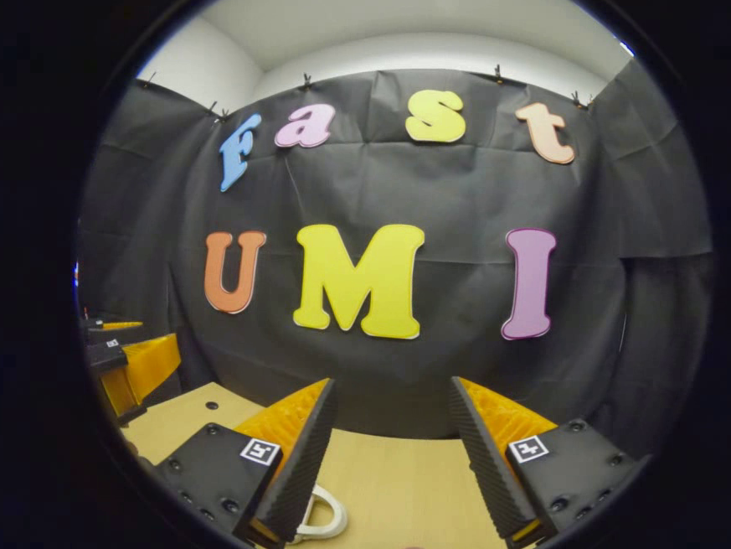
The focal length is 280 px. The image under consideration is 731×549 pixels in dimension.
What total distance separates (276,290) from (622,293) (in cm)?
103.2

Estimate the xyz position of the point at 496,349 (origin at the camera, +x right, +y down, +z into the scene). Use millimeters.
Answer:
(332, 212, 620)

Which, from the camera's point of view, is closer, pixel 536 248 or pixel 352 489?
pixel 352 489

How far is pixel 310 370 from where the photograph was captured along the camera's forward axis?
741 mm

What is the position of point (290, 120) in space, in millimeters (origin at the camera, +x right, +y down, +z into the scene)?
(-271, -608, 790)

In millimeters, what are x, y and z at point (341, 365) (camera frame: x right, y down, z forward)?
(-69, 280, 713)

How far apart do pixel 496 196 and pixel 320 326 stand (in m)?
0.612

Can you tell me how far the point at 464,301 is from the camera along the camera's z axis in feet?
2.109

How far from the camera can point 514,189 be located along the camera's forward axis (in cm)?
62.3

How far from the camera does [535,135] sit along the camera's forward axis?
607 mm

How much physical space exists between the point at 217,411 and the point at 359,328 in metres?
0.569

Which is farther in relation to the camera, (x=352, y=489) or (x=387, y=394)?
(x=387, y=394)

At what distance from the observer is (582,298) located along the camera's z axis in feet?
1.890

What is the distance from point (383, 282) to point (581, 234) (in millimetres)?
577

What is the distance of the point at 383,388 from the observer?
2.249 ft

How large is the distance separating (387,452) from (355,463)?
0.109 m

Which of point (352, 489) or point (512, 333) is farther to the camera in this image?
point (512, 333)

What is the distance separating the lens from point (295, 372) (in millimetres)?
752

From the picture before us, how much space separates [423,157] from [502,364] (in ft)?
2.162

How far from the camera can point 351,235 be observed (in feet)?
2.364

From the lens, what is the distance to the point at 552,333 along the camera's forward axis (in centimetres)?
59.0
